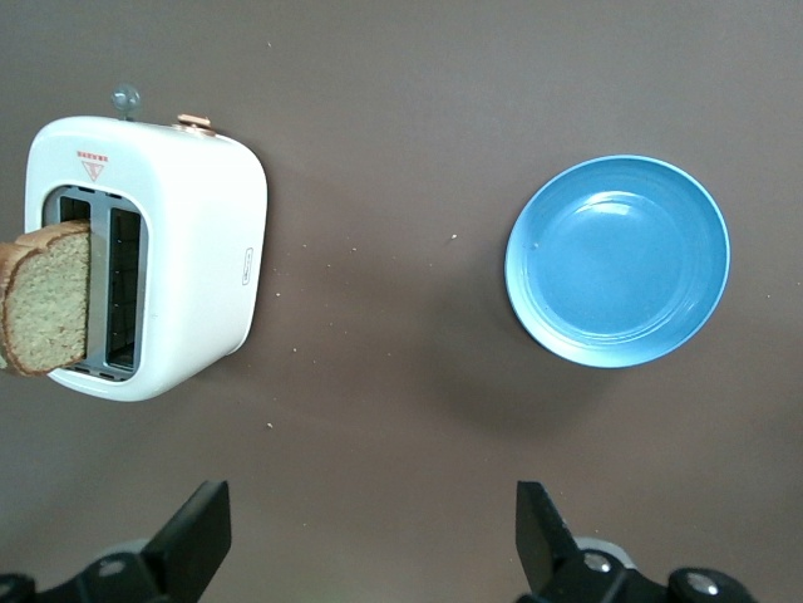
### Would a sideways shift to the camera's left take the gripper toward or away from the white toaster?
Toward

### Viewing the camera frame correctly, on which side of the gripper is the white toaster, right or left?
Left

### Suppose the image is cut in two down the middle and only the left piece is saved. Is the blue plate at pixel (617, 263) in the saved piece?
No

